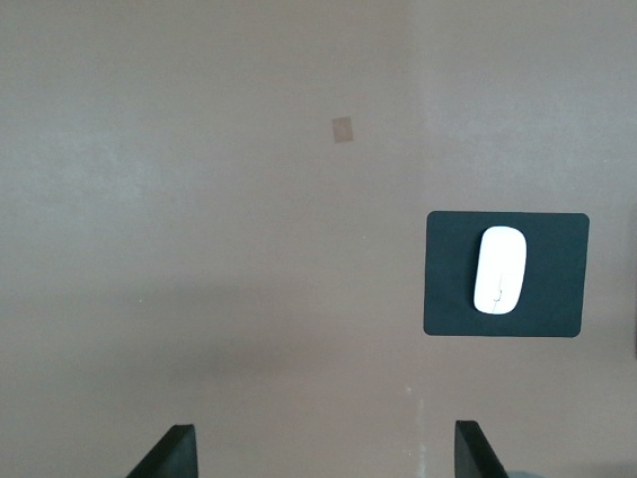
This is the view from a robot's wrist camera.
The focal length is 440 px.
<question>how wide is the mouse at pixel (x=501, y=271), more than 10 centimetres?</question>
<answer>No</answer>
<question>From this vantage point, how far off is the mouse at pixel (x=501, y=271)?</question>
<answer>Approx. 54.7 centimetres</answer>
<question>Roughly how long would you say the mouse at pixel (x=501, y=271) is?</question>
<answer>Approx. 11.1 centimetres</answer>
